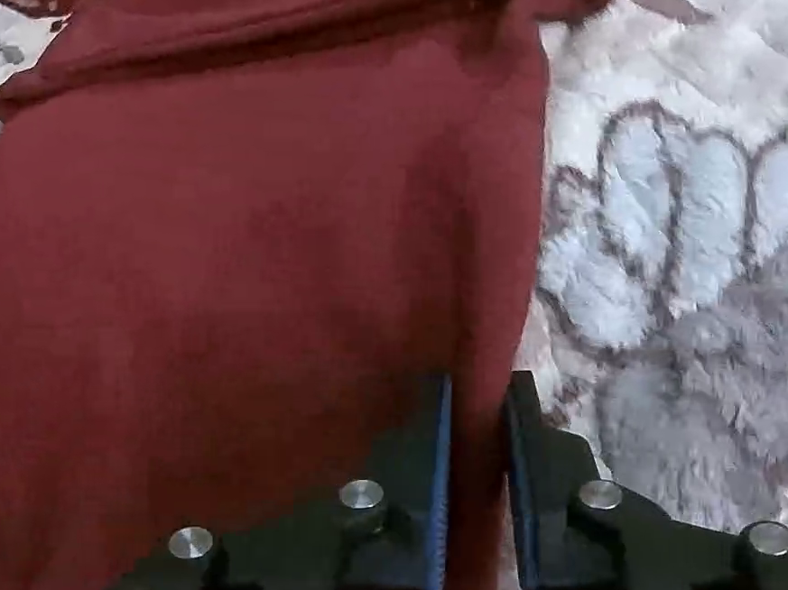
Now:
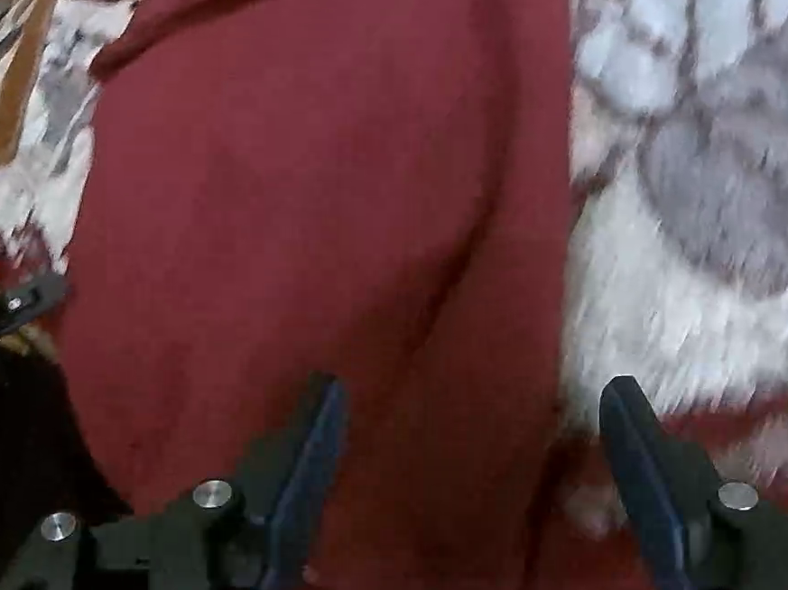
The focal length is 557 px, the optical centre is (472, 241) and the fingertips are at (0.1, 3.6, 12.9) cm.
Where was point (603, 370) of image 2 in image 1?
out of view
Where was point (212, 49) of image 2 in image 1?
[127, 120]
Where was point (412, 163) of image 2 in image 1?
[339, 342]
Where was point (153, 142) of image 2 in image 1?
[46, 210]
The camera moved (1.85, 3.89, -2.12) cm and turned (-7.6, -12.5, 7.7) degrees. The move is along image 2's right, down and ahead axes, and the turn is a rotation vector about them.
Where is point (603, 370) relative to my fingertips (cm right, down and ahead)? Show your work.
Same point in image 1: out of view, so can't triangulate
Estimated depth ≈ 13.2 cm
Right of the camera ≈ 3.2 cm
Down from the camera ≈ 3.2 cm
Offset = (right, down, depth) - fingertips = (3.2, 3.2, 13.2) - (0.1, 3.6, 12.9) = (3.1, -0.4, 0.3) cm
Would closing now pinch that exact spot? maybe
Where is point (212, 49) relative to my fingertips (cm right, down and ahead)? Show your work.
Same point in image 1: (127, 120)
Lens distortion: too large to triangulate
Estimated depth ≈ 27.7 cm
Right of the camera ≈ -14.7 cm
Down from the camera ≈ -10.9 cm
Offset = (right, down, depth) - fingertips = (-14.7, -10.9, 27.7) - (0.1, 3.6, 12.9) = (-14.8, -14.5, 14.8) cm
Would closing now pinch that exact spot? no
